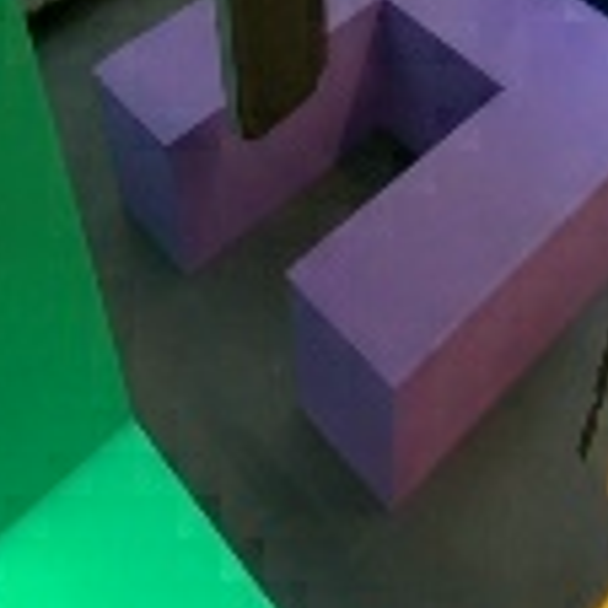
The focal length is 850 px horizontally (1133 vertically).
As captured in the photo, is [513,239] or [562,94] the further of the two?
[562,94]

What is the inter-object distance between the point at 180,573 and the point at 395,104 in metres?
0.138

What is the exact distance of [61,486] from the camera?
12.2 cm

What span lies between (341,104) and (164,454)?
8.4cm

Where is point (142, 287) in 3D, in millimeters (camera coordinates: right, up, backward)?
(-38, 2, -207)

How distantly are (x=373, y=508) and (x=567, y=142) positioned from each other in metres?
0.072

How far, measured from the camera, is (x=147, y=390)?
19.1 centimetres

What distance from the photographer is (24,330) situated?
0.353 ft

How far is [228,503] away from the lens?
0.568ft

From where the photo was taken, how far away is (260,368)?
19.2cm

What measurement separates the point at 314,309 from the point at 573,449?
0.061m

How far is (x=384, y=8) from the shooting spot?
0.706 ft

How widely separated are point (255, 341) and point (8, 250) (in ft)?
0.322

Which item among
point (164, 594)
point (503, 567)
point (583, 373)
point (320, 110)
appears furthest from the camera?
point (320, 110)

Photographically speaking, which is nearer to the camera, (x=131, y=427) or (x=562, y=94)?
(x=131, y=427)

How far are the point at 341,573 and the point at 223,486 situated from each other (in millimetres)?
29

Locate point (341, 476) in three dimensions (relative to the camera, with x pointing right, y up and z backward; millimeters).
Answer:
(8, -27, -175)

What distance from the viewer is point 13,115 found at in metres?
0.095

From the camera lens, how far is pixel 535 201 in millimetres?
172

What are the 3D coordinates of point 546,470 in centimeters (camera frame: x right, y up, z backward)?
(5.1, -2.6, -17.2)

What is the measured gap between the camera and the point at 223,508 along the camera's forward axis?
0.566 feet

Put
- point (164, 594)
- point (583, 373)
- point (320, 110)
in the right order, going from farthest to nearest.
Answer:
1. point (320, 110)
2. point (583, 373)
3. point (164, 594)

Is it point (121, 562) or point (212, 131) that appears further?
point (212, 131)
